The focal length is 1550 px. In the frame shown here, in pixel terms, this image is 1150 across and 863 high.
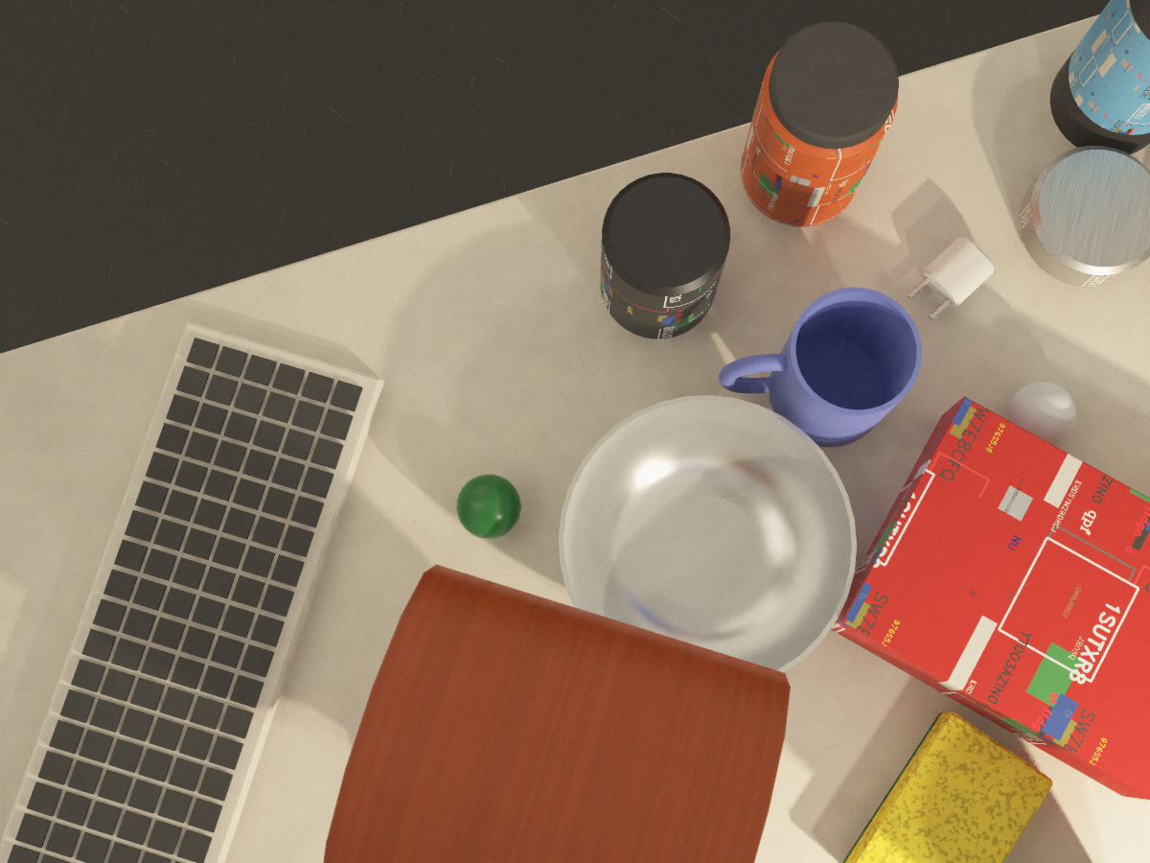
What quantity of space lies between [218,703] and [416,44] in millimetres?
969

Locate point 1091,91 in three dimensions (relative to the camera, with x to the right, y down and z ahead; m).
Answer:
(0.316, -0.208, 0.950)

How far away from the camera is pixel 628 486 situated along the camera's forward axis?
957 millimetres

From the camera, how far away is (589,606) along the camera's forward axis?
0.920 m

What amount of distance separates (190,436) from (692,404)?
1.026 ft

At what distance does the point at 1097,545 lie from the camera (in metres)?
0.903

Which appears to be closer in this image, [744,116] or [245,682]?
[245,682]

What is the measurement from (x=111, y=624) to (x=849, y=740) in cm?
45.4

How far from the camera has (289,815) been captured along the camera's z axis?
0.936 meters

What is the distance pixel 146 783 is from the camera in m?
0.924

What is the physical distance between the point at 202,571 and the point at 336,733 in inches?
5.04

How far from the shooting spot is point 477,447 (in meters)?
0.977

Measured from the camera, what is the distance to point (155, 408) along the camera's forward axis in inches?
38.69

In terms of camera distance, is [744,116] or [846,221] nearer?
[846,221]

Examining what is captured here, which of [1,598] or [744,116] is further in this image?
[744,116]

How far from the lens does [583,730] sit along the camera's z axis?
15.00 inches

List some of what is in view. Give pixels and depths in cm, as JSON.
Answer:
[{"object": "mug", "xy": [839, 364], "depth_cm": 98.1}, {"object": "can", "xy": [662, 254], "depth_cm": 88.5}]

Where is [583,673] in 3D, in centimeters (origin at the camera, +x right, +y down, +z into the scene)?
(0.2, 6.1, 39.0)
